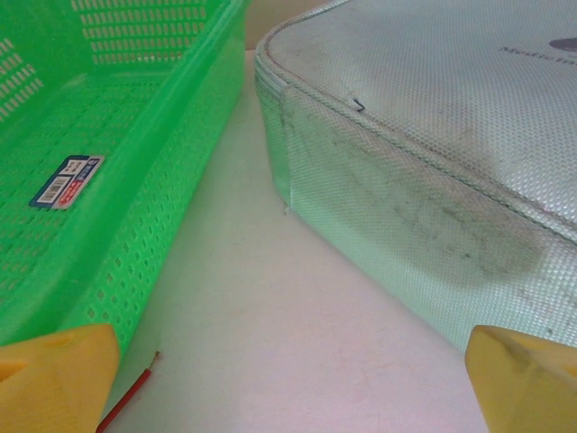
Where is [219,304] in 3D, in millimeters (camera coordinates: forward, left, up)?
(189, 36, -47)

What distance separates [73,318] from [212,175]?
0.167m

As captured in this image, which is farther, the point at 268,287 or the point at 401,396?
the point at 268,287

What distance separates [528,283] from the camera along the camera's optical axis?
4.20 inches

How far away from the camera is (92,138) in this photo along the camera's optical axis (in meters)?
0.298

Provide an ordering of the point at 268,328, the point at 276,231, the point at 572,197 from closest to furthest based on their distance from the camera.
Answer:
the point at 572,197, the point at 268,328, the point at 276,231

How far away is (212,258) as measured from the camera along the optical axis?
20.9 centimetres

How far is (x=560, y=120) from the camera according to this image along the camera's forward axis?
12.3 cm

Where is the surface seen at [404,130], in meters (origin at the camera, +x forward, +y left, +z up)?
(0.130, -0.043, 0.032)

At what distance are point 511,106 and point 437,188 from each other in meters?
0.047

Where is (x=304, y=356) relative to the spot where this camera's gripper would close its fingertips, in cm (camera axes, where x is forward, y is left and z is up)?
(7.3, -0.7, -3.2)

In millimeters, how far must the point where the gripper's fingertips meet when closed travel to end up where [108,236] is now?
67

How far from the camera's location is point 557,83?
13.8cm

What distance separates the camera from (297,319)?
179 millimetres

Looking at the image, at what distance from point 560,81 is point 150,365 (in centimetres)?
21.8

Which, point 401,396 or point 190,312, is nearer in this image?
point 401,396

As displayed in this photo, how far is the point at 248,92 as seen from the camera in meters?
0.326

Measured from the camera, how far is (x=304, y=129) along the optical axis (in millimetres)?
161

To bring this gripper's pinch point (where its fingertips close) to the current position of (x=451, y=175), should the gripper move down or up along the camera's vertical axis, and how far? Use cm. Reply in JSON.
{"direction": "up", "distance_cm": 4.7}

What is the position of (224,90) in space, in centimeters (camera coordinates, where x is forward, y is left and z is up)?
(23.7, 4.2, 8.4)

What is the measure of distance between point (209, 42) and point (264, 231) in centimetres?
10.7

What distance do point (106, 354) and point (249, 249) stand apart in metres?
0.123

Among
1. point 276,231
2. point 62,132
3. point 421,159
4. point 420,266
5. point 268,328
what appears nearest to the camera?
point 421,159

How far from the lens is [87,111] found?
328mm

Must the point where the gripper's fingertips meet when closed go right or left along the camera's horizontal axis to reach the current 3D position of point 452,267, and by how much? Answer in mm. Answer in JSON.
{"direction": "right", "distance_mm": 60}

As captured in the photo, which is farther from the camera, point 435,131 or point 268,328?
point 268,328

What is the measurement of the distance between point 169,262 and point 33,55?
0.922ft
